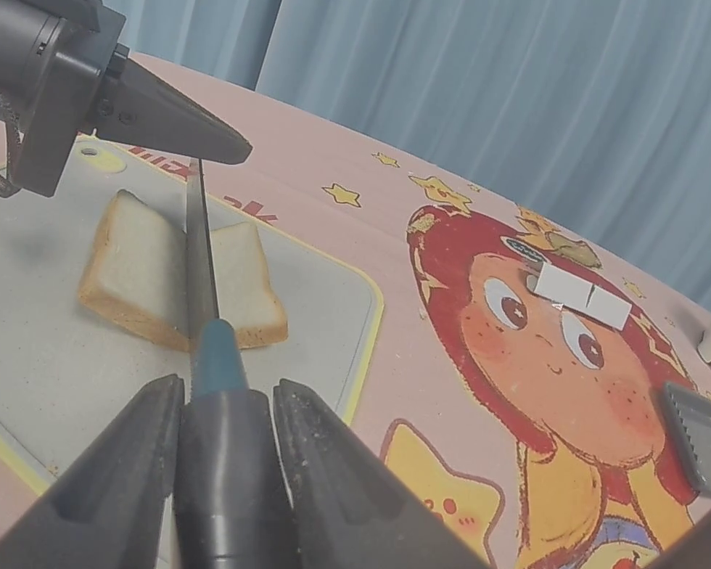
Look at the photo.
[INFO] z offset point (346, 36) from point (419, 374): 25 inches
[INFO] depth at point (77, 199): 7 inches
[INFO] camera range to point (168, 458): 3 inches
